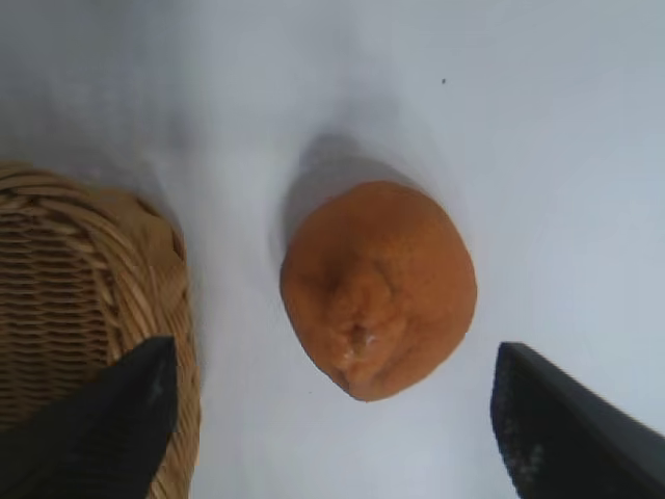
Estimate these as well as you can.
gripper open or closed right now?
Open, jaws apart
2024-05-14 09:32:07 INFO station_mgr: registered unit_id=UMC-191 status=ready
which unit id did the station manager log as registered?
The registered unit id is UMC-191.
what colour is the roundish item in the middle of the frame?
It's orange.
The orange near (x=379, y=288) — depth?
approx. 7.5 inches
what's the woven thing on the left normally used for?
Holding or carrying items
